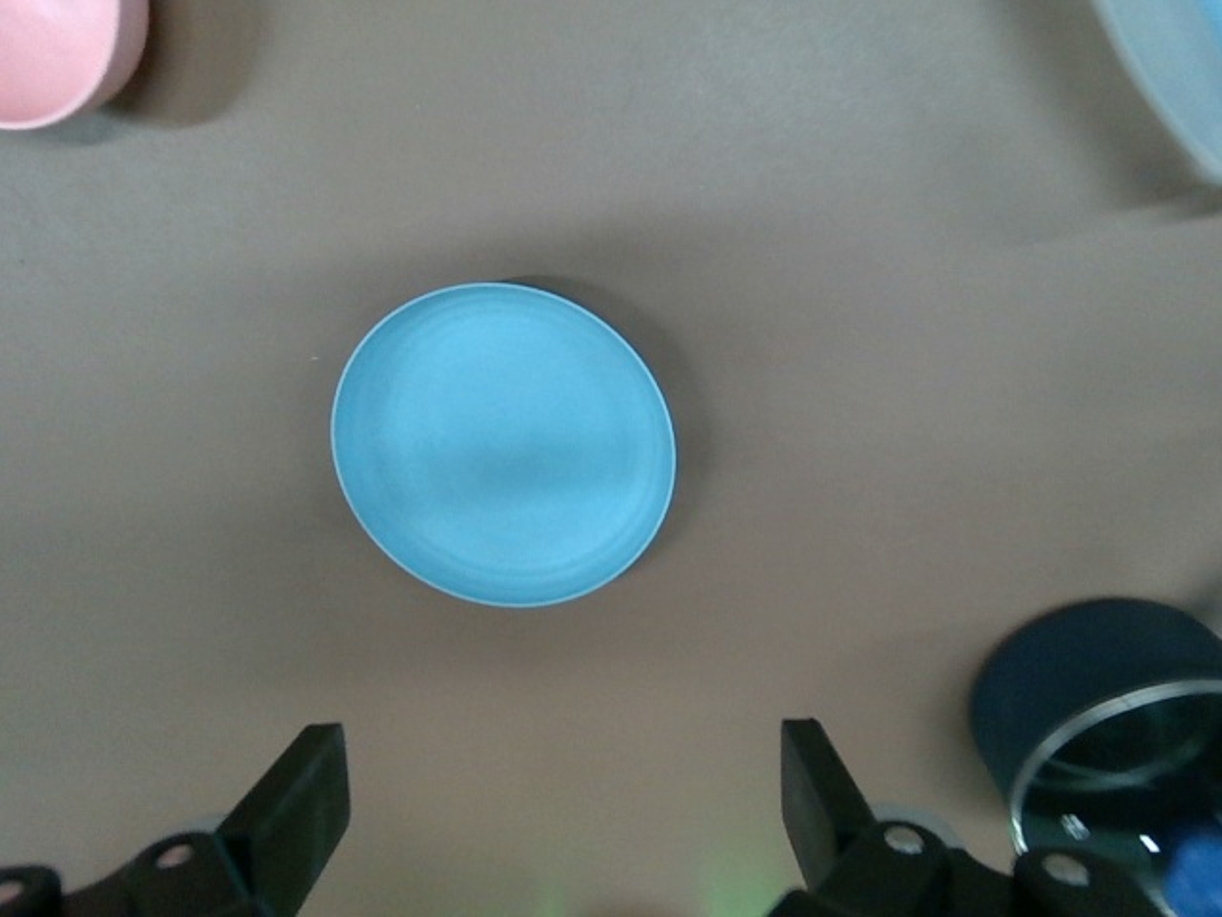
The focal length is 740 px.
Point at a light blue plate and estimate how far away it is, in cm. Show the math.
Pixel: (503, 438)
Endpoints: (381, 323), (626, 568)
Apparent size = √((626 - 381)² + (568 - 323)²) = 346 px
Physical size ≈ 20.0 cm
Distance from the camera = focal length × physical size / apparent size = 740 × 20.0 / 346 = 42.8 cm
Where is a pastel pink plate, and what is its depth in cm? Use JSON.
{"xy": [69, 52], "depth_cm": 37.5}
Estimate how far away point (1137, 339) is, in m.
0.390
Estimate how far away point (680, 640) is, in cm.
48.8
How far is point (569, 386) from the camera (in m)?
0.428
